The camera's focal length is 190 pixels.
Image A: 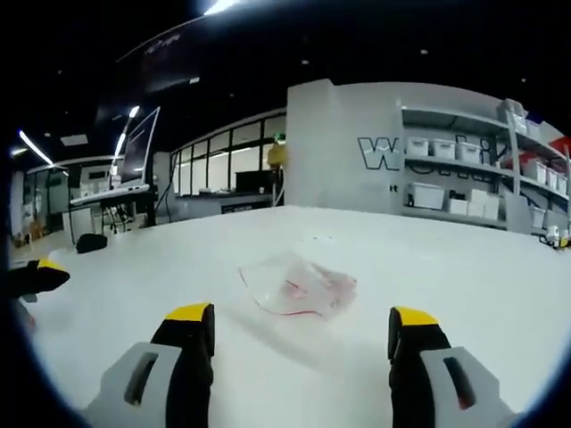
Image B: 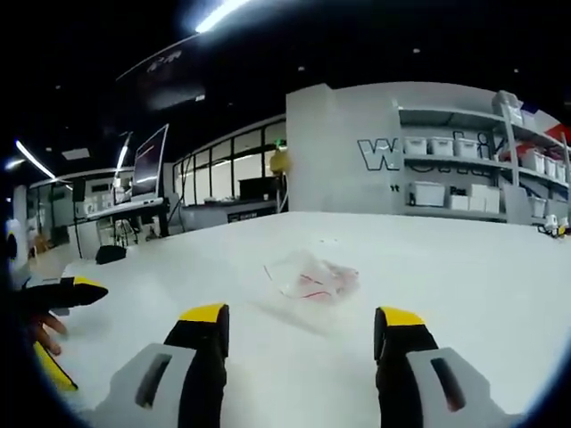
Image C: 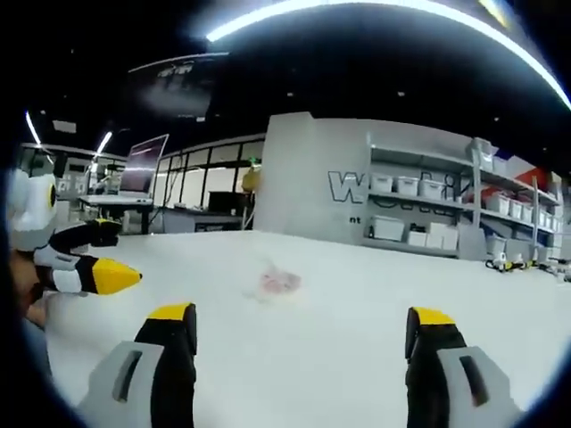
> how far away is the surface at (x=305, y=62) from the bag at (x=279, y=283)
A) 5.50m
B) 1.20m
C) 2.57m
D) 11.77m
C) 2.57m
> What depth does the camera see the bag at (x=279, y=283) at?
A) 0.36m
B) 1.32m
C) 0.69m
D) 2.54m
A) 0.36m
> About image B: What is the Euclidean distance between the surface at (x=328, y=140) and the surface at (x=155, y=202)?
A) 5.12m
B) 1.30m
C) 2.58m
C) 2.58m
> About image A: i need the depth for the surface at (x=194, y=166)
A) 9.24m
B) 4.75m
B) 4.75m
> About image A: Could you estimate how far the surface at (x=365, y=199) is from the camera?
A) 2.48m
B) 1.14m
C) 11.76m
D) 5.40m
A) 2.48m
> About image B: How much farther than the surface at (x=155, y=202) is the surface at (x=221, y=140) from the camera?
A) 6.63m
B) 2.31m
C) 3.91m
C) 3.91m
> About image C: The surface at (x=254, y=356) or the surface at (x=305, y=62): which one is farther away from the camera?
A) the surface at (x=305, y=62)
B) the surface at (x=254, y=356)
A) the surface at (x=305, y=62)
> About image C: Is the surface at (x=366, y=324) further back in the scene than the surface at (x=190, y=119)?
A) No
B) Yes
A) No
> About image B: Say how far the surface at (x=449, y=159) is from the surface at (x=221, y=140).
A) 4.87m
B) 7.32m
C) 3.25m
A) 4.87m
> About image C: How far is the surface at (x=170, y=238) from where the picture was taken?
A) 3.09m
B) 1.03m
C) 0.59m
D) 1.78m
C) 0.59m
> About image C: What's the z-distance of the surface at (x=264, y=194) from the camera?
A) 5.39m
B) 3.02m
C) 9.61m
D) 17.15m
B) 3.02m
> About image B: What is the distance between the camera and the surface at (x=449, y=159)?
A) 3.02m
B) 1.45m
B) 1.45m
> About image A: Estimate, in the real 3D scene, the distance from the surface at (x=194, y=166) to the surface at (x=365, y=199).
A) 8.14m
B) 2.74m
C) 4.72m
C) 4.72m
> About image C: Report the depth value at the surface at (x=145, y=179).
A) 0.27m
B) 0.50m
B) 0.50m
